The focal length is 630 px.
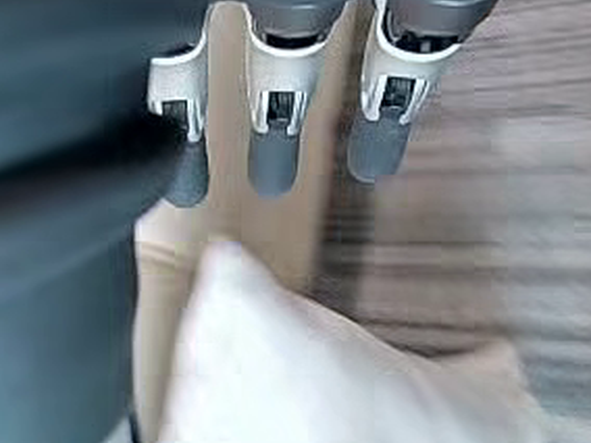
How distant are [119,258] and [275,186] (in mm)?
121

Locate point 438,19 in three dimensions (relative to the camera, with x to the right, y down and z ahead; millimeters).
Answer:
(25, -35, 114)

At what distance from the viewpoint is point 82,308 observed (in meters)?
0.061

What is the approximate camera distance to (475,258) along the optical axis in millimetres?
572

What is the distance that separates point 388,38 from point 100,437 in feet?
0.307

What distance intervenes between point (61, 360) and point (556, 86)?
0.592 meters

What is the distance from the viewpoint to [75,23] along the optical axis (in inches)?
2.06

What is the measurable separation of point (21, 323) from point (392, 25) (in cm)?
9.2

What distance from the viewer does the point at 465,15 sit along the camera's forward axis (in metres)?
0.113

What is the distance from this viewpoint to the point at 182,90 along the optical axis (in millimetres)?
129

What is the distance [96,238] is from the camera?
0.198 feet

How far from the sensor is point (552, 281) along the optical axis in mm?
546

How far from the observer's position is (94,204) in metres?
0.058

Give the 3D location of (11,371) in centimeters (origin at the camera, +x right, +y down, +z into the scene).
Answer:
(-2.7, 1.4, 5.7)

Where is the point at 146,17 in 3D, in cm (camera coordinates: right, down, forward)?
(-1.4, -2.0, 6.0)

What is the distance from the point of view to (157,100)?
0.128 meters
